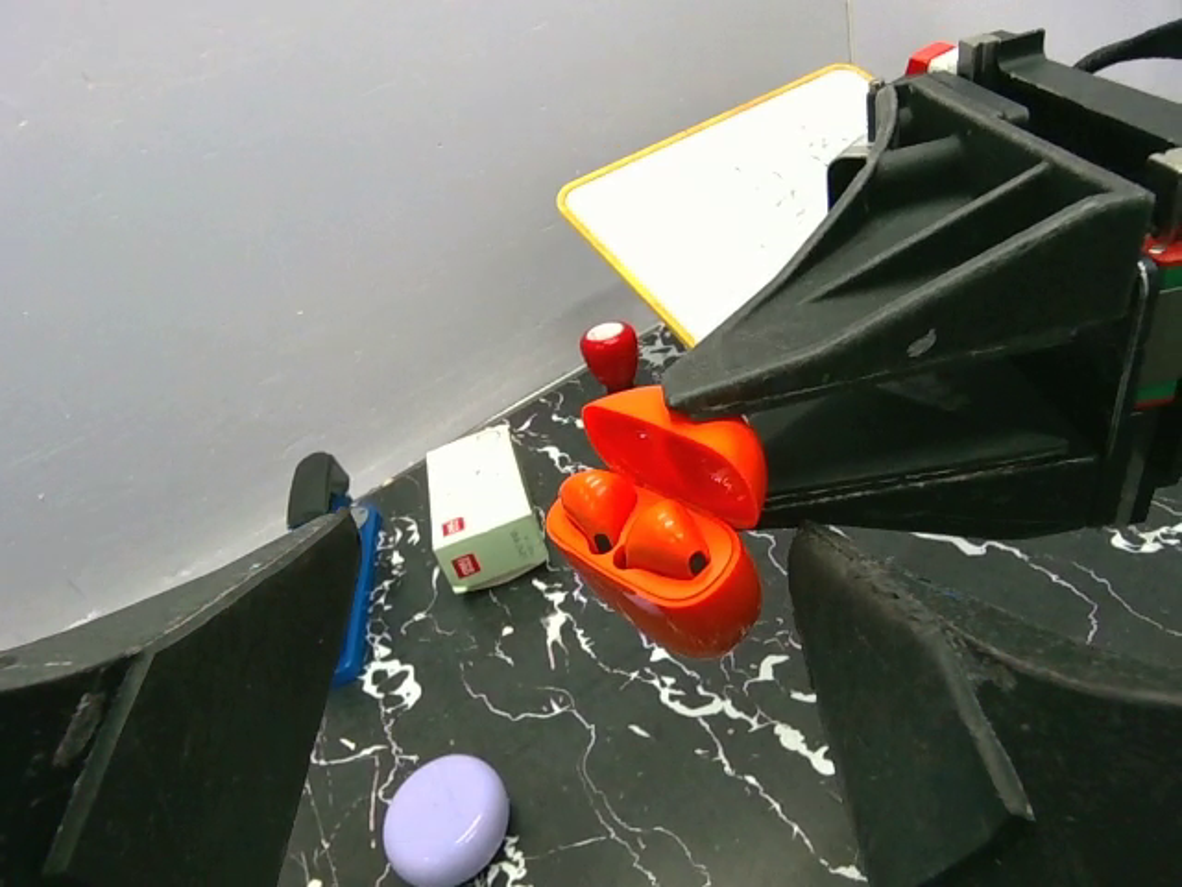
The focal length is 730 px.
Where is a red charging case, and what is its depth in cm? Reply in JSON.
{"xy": [708, 466], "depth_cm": 13.0}
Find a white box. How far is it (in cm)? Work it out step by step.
Location: (486, 534)
Endpoints: (431, 526), (528, 495)
Apparent size = √((528 − 431)² + (526 − 495)²) = 102 px
Real size ≈ 5.5 cm
Distance from the camera = focal length × real size / apparent size = 730 × 5.5 / 102 = 39.4 cm
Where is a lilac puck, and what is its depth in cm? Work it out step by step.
Location: (446, 826)
Endpoints: (385, 820), (506, 820)
Apparent size = 506 − 385 = 121 px
Real size ≈ 4.8 cm
Distance from the camera = focal length × real size / apparent size = 730 × 4.8 / 121 = 29.0 cm
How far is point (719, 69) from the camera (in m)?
0.60
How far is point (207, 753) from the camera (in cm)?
9.1
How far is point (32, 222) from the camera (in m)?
0.40
